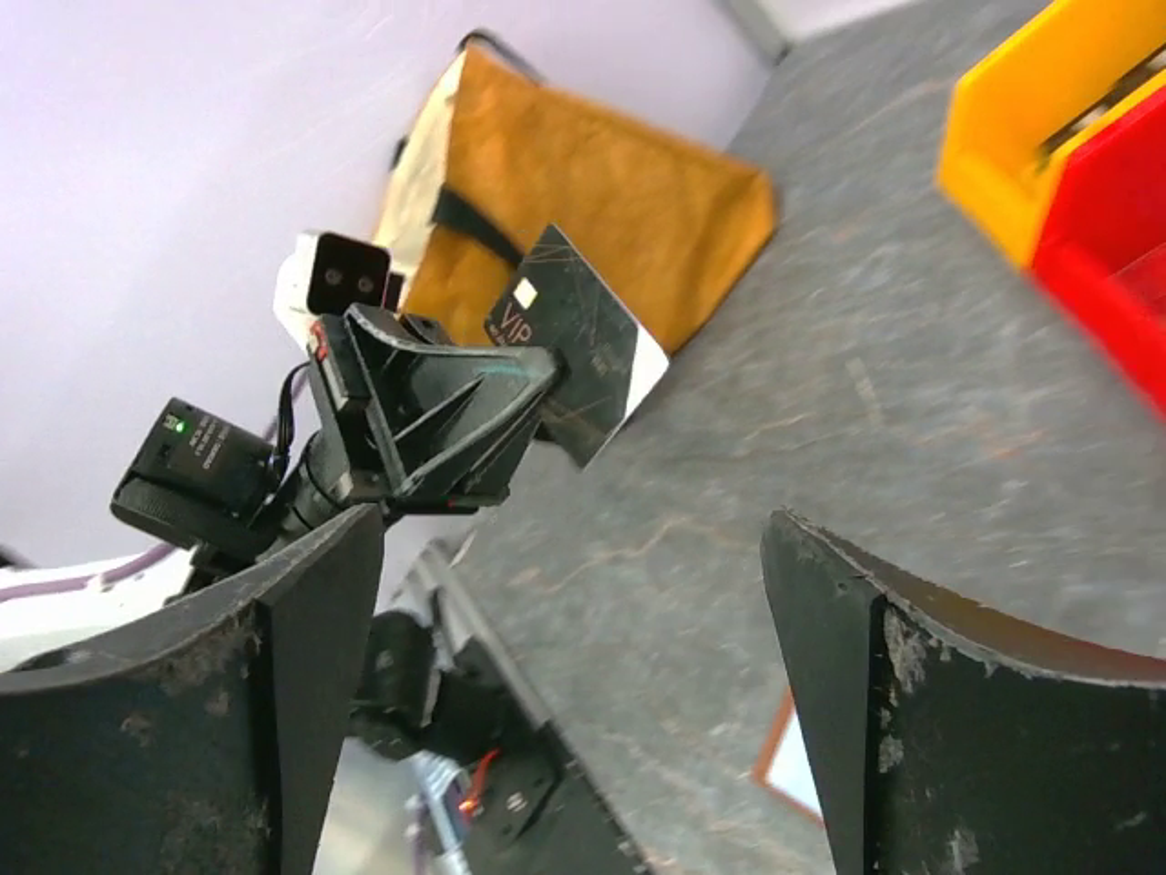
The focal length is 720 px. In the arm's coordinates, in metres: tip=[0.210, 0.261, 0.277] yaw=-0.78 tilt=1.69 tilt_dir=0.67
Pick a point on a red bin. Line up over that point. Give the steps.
Red bin: at (1099, 263)
Going straight down, the gripper lands at: (1061, 843)
Error right in the picture ≈ 0.149 m
Error up in the picture ≈ 0.230 m
Picture right, in the arm's axes = (cos(yaw), sin(yaw)) = (cos(-0.78), sin(-0.78)) = (0.711, -0.703)
Picture up, in the arm's axes = (-sin(yaw), cos(yaw)) = (0.703, 0.711)
Move = error right × picture right + error up × picture up = 0.149 × (0.711, -0.703) + 0.230 × (0.703, 0.711) = (0.268, 0.059) m
Goal = tip + move = (0.210, 0.261) + (0.268, 0.059) = (0.478, 0.320) m
Length of the move = √(0.268² + 0.059²) = 0.274 m
Already lined up (within 0.02 m)? 0.274 ≥ 0.02, so no
